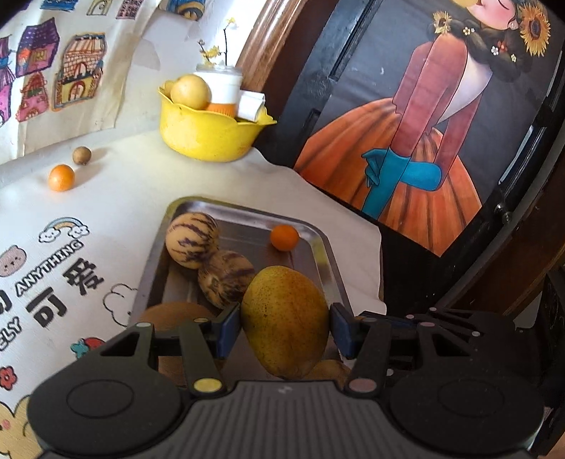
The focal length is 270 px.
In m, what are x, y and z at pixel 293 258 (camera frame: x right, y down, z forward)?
(0.014, 0.034, 0.315)

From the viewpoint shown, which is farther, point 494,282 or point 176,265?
point 494,282

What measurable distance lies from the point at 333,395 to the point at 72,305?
0.206 m

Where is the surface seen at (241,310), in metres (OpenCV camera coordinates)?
(-0.022, 0.044, 0.138)

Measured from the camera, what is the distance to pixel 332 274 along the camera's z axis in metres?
0.295

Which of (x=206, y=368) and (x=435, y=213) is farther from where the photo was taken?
(x=435, y=213)

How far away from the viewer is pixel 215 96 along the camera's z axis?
0.362m

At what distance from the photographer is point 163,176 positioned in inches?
13.47

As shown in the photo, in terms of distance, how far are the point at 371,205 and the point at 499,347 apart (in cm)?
68.0

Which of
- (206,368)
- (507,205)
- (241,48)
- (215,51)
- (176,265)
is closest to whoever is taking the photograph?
(206,368)

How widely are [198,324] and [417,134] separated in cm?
75.4

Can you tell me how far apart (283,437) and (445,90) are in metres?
0.814

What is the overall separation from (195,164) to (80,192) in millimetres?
199

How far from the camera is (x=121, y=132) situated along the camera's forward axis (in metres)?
0.372

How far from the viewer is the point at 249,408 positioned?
0.049 metres

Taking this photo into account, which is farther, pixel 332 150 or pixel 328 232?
pixel 332 150

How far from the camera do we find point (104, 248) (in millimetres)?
211

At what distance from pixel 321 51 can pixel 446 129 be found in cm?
41.2

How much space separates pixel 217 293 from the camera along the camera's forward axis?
20.2 centimetres

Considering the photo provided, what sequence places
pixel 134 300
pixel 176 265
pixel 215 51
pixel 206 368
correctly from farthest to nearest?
pixel 215 51 → pixel 176 265 → pixel 134 300 → pixel 206 368

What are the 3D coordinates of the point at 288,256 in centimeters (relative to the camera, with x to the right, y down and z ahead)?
(0.8, 3.3, 31.5)

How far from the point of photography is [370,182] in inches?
29.45

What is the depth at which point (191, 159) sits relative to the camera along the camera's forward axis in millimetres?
413
